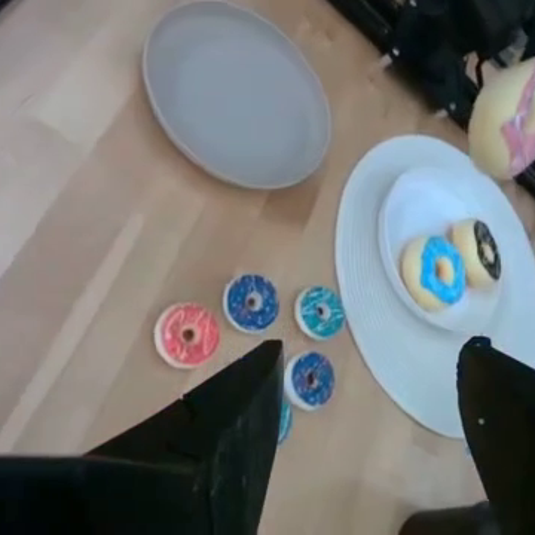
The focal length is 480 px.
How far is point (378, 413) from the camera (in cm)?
46.4
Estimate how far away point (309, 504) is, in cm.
39.8
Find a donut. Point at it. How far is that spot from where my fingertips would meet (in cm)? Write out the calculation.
Where the fingertips would meet: at (371, 357), depth ≈ 11.0 cm
Donut: at (433, 265), depth ≈ 51.2 cm
Ahead = object depth - fingertip depth = 51.2 - 11.0 = 40.2 cm
Right of the fingertips ≈ 10.3 cm
Down from the fingertips ≈ -2.8 cm
Distance = sqrt(ahead^2 + right^2 + down^2) = sqrt(40.2^2 + 10.3^2 + (-2.8)^2) = 41.6 cm
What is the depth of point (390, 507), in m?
0.445
